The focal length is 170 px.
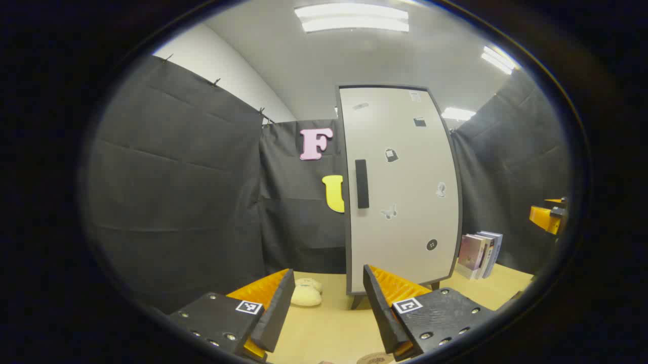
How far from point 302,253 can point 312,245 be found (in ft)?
0.327

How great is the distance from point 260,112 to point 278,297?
66.46 inches

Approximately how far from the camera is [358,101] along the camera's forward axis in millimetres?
528

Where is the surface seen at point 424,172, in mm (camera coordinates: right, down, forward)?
(311, -39, 423)

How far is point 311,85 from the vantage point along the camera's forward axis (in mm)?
2333

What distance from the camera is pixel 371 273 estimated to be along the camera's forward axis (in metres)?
0.115

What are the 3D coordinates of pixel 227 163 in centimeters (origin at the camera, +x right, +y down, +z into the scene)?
(-63.2, -14.9, 93.4)

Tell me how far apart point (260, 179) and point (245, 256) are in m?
0.696

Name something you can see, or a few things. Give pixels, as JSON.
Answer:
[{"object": "grey-white ceiling", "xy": [364, 55]}, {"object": "white room wall", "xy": [223, 76]}]

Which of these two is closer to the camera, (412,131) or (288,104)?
(412,131)

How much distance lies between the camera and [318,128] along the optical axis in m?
1.445

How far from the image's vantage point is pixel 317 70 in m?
1.943

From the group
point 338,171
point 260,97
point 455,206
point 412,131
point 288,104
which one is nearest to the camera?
point 455,206

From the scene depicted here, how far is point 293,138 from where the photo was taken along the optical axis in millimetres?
1414

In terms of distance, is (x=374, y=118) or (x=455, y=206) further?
(x=374, y=118)

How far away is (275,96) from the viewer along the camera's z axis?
96.08 inches

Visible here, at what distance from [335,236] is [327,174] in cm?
55.0

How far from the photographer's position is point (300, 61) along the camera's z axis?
1.719 m
